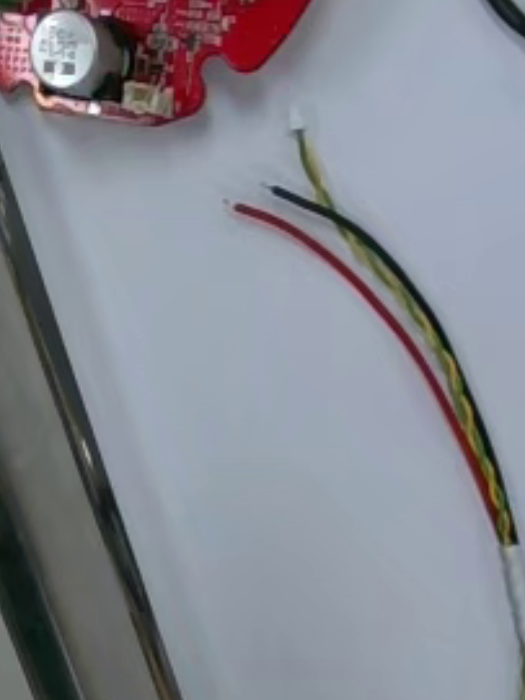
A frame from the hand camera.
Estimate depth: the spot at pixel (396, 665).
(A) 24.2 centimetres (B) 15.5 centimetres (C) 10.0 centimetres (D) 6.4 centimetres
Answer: A
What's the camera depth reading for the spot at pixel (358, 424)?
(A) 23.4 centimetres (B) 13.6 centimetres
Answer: A
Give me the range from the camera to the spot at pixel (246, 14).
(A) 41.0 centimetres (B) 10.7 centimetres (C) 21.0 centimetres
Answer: C
